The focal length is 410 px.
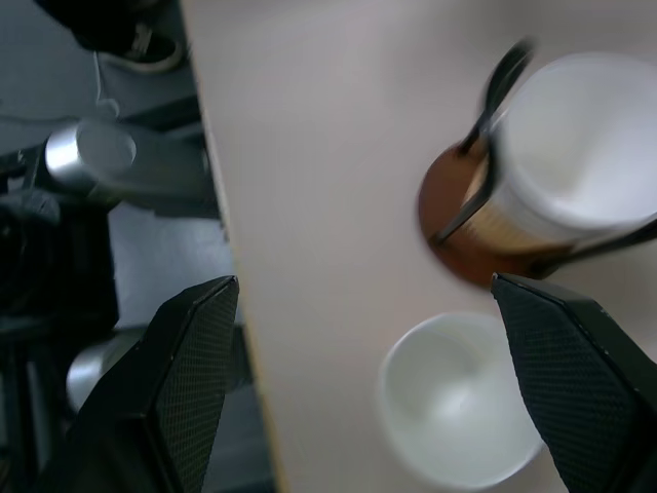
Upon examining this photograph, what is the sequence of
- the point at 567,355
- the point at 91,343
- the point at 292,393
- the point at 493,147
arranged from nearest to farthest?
the point at 567,355 < the point at 493,147 < the point at 292,393 < the point at 91,343

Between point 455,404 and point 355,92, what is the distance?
22.0 cm

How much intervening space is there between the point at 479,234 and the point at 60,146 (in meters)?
0.40

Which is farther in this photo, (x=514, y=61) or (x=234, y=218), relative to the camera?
(x=234, y=218)

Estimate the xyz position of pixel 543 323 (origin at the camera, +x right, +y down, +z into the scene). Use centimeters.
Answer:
(4.4, 1.5, 8.1)

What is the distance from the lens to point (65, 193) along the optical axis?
402 millimetres

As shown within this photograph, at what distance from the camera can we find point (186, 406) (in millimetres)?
69

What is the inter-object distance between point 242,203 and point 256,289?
6.1 centimetres

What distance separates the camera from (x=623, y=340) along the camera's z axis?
6.8 cm

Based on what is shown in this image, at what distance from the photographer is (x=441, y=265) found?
0.882 feet

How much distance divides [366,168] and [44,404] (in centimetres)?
38.1

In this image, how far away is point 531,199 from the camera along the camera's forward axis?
0.17 m

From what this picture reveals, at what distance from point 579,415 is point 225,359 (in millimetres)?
70

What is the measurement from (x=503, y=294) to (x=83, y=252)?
1.261 ft

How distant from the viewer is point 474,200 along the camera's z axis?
0.644 feet

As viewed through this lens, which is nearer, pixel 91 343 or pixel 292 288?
pixel 292 288

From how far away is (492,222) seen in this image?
0.723 ft

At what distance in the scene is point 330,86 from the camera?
294mm

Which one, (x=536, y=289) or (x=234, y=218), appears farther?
(x=234, y=218)

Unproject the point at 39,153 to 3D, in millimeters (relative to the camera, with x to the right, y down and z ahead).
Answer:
(-285, -94, 404)

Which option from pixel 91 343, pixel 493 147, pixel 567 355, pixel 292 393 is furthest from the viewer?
pixel 91 343

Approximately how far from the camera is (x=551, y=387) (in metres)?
0.08

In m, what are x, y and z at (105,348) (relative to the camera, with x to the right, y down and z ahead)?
(-0.192, 0.090, 0.356)
